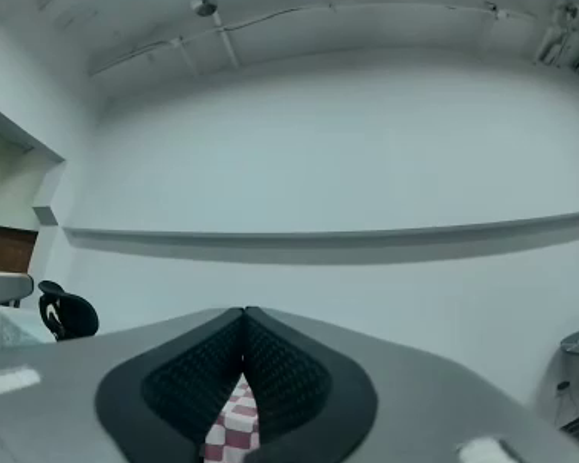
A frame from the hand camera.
Is the surface at column 153, row 89 nearer than 3.5 m to the camera or not? Return a boolean.
True
Is the surface at column 273, row 75 nearer than 0.7 m to the camera or not? Return a boolean.
False
Is the surface at column 230, row 215 nearer than 2.8 m to the camera or not? Return a boolean.
True
Is the surface at column 323, row 341 nearer than 0.04 m to the camera or not? Return a boolean.
False
